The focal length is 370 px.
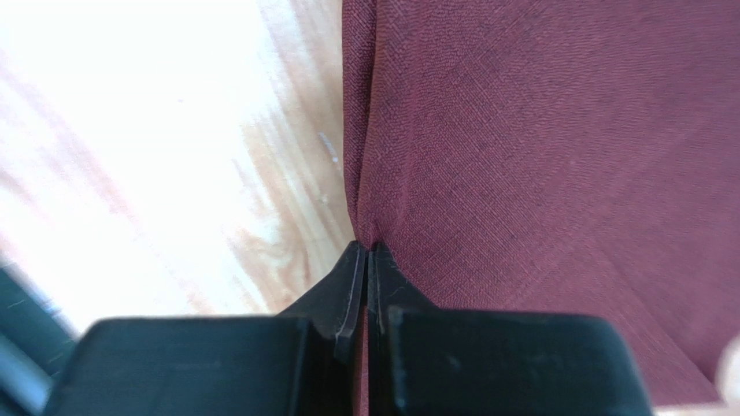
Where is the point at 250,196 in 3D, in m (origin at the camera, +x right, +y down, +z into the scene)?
(-0.043, -0.004, 0.140)

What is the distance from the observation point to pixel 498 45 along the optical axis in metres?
0.138

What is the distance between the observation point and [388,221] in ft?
0.486

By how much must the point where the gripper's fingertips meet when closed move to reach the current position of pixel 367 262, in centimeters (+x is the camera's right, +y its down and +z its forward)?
(0.2, 0.1, -2.9)

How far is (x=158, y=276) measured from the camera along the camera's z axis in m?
0.142

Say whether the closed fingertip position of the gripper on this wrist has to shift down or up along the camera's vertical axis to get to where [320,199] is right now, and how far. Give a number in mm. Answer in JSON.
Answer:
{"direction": "up", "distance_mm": 20}

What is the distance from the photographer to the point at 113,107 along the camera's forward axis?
122 mm

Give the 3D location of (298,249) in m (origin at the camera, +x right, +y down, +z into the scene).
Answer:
(-0.027, 0.017, 0.151)

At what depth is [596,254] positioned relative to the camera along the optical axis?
7.04 inches

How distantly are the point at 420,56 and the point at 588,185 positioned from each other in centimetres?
9.7

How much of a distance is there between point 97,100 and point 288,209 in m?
0.072

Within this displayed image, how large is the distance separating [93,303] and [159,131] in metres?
0.072

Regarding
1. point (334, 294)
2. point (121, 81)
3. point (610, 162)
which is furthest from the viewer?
point (610, 162)

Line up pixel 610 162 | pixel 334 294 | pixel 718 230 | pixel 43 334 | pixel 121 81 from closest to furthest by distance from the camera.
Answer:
pixel 334 294 → pixel 121 81 → pixel 43 334 → pixel 610 162 → pixel 718 230

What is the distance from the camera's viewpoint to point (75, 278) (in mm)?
136

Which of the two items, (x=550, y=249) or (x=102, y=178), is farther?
(x=550, y=249)

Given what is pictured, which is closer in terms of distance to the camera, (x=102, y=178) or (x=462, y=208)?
(x=102, y=178)

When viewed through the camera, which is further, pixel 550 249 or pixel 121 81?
pixel 550 249

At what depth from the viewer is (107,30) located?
4.53 inches

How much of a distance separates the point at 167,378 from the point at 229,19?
0.120 metres

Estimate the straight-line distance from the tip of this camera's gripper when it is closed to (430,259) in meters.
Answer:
0.031

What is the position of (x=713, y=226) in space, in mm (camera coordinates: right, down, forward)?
(178, 10, 188)

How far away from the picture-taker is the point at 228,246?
14.4cm

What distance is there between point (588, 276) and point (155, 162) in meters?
0.196

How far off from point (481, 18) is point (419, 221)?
79mm

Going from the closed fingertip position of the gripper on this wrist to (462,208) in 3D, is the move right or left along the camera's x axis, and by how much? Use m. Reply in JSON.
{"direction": "right", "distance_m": 0.042}

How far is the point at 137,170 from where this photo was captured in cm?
12.9
